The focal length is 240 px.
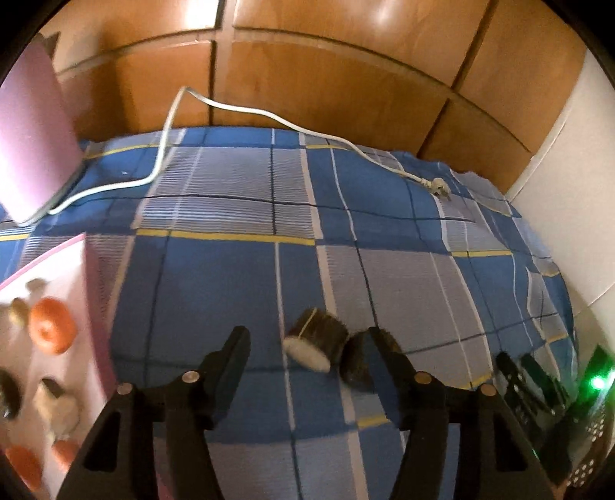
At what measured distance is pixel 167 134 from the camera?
0.178 m

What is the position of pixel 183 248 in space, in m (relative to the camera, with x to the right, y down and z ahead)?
(-0.101, -0.016, 0.177)

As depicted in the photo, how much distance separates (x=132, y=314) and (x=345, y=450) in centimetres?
17.8

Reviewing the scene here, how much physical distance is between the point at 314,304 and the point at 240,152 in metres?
0.214

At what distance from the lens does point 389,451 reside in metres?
0.124

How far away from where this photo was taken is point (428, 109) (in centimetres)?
31.0

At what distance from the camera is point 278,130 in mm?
297

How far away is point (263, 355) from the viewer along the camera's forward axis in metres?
0.151

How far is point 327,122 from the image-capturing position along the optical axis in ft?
1.090

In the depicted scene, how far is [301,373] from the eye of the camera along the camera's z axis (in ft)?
0.489

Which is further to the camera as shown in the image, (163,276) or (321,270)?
(321,270)

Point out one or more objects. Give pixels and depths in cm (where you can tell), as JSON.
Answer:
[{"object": "blue checked cloth", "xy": [215, 285], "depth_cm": 16.9}, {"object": "pink-rimmed white tray", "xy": [83, 269]}, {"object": "round orange fruit", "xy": [52, 325]}]

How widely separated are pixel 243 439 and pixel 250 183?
23.3 cm

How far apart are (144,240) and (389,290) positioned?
224mm

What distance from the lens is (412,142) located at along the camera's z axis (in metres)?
0.373

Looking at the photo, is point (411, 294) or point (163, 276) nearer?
point (163, 276)

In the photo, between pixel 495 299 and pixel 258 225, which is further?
pixel 495 299

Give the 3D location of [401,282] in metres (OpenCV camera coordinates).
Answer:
(0.092, 0.014, 0.213)
